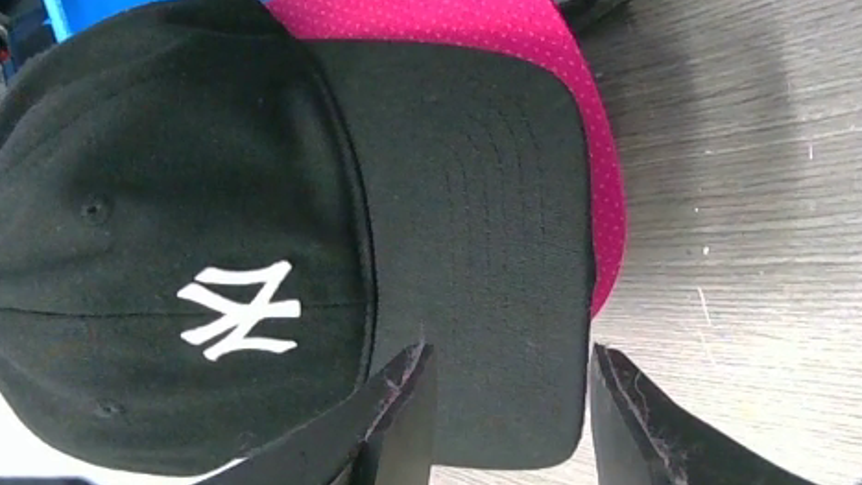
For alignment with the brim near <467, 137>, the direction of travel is left.
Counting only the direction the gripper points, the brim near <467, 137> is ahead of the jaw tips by 94 millimetres.
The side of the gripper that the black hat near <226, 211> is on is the left.
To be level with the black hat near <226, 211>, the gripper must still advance 72 millimetres.
